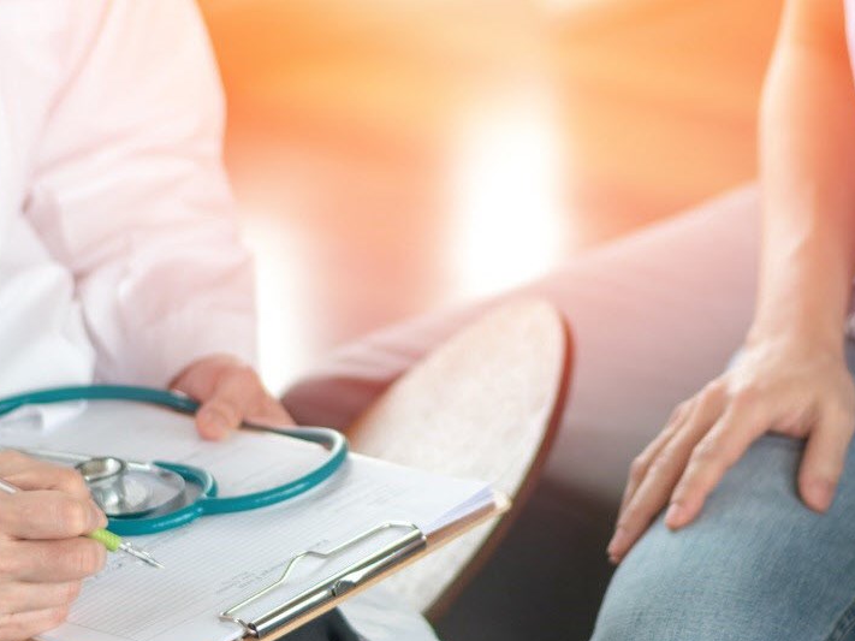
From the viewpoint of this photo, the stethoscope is one hundred twenty-nine centimetres away.
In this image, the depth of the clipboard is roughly one hundred eighteen centimetres.
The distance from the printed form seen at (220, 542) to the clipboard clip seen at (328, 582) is eight centimetres.
